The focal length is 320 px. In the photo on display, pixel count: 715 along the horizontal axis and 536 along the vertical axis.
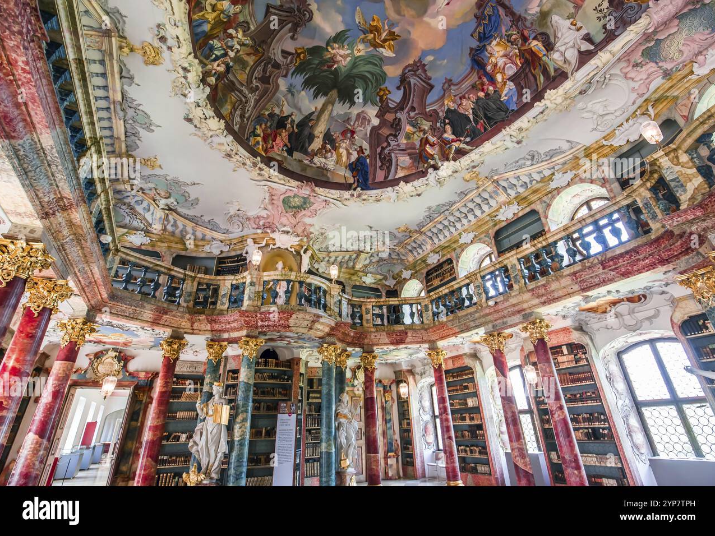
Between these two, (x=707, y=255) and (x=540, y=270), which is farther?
(x=540, y=270)

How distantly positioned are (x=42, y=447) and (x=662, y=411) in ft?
56.1

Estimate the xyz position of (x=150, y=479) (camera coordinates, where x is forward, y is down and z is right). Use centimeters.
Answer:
(969, 636, -623)

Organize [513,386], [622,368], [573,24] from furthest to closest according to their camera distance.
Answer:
1. [513,386]
2. [622,368]
3. [573,24]

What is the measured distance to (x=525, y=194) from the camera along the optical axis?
11974 millimetres

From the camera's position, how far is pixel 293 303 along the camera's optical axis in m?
11.6

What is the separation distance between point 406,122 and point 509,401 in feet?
35.3

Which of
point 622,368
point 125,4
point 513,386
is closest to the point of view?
point 125,4

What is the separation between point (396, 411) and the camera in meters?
17.6

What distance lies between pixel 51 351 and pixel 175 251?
6290 mm

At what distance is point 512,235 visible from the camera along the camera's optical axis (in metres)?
12.5

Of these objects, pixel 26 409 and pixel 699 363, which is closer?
pixel 699 363

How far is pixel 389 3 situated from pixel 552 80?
221 inches

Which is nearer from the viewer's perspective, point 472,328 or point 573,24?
point 573,24

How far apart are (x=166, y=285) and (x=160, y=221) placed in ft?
9.18

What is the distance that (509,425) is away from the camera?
1069 cm

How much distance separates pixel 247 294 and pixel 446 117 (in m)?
9.74

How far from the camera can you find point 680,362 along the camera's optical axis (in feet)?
31.9

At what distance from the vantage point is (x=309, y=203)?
13188 mm

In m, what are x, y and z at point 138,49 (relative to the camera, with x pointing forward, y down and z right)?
(7.55, -5.11, -5.13)

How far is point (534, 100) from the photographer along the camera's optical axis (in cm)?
978

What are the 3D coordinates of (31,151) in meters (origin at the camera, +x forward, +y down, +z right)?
(4.81, -1.74, -4.85)

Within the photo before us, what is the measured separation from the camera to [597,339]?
37.0 feet
